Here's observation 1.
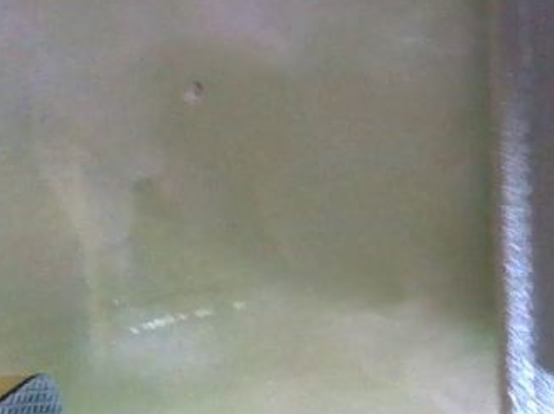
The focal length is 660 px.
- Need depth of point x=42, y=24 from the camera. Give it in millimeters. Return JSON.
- {"answer_mm": 86}
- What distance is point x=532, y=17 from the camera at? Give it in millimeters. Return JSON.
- {"answer_mm": 83}
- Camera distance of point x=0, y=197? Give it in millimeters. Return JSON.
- {"answer_mm": 95}
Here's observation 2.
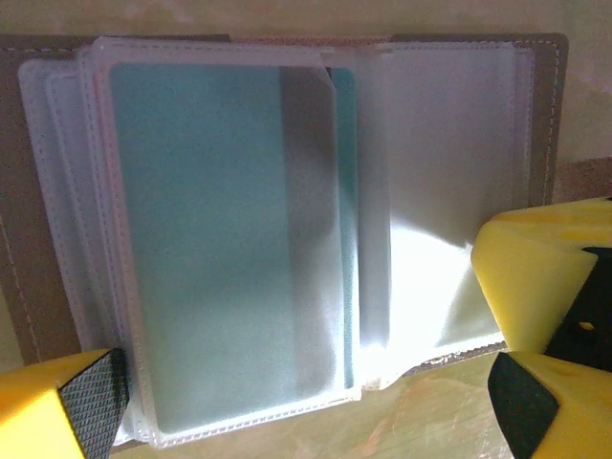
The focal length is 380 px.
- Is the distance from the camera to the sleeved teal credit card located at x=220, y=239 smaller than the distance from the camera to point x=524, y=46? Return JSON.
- {"answer": true}
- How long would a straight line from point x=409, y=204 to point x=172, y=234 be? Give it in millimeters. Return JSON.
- {"answer_mm": 64}
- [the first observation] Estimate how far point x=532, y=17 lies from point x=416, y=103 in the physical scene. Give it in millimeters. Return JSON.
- {"answer_mm": 19}
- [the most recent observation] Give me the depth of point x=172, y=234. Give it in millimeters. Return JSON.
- {"answer_mm": 87}
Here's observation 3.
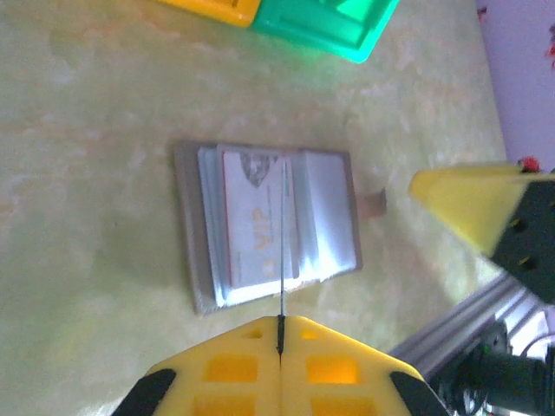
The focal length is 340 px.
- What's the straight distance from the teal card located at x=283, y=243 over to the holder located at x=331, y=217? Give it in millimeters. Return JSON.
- {"answer_mm": 58}
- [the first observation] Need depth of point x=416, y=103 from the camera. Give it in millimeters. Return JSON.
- {"answer_mm": 89}
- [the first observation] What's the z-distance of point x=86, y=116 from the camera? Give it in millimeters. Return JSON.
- {"answer_mm": 90}
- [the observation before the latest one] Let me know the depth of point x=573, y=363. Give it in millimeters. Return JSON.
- {"answer_mm": 83}
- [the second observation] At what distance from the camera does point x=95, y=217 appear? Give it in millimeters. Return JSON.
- {"answer_mm": 91}
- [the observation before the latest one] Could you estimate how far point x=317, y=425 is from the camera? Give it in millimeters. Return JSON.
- {"answer_mm": 121}
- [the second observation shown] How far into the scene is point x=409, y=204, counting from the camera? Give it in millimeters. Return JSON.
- {"answer_mm": 106}
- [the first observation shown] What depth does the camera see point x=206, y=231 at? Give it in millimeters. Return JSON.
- {"answer_mm": 97}
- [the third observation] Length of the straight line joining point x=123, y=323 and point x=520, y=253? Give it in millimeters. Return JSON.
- {"answer_mm": 197}
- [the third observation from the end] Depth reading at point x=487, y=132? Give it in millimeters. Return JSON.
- {"answer_mm": 91}
